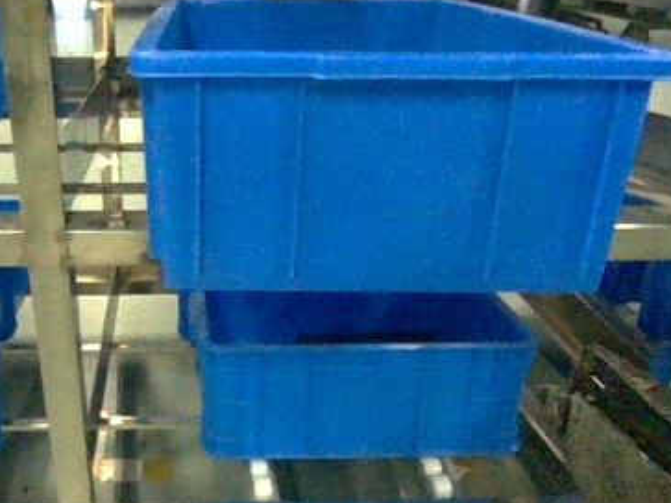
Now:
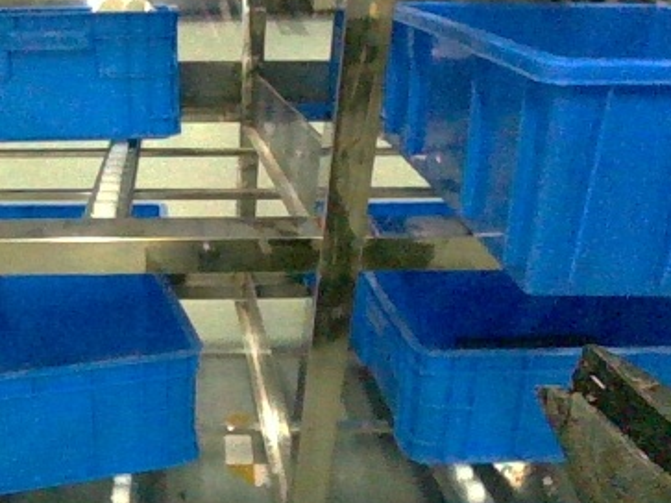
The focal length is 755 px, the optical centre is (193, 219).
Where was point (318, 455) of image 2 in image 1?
[76, 449]
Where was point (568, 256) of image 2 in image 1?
[195, 250]
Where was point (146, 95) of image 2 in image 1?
out of view
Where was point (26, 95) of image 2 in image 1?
out of view
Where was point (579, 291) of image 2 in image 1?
[215, 286]
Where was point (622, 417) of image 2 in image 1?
on the gripper
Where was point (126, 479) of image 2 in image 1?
out of view
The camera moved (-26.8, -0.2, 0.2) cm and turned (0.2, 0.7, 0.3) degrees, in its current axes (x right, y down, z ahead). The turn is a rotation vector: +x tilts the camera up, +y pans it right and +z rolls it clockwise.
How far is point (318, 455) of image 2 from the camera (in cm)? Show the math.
In image 1: (76, 449)
Lens distortion: small
With the camera's turn undone = (76, 449) rotated by (-0.2, -0.7, -0.3) degrees = (68, 453)
Parallax in x = 68 - 318 = -250 px
Pixels from centre = 68 - 193 = -125 px
Depth = (focal length * move right - pixels from centre * move ahead) / parallax = (755 * (-26.8) - (-125) * 0.2) / (-250) = (-20234 - (-25)) / (-250) = -20209 / (-250) = 80.8 cm
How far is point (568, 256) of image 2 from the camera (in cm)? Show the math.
In image 1: (195, 250)
Lens distortion: small
With the camera's turn undone = (195, 250) rotated by (-0.2, -0.7, -0.3) degrees = (186, 253)
Parallax in x = 186 - 568 = -382 px
Pixels from centre = 186 - 193 = -7 px
Depth = (focal length * move right - pixels from centre * move ahead) / parallax = (755 * (-26.8) - (-7) * 0.2) / (-382) = (-20234 - (-1.4)) / (-382) = -20232.6 / (-382) = 53.0 cm
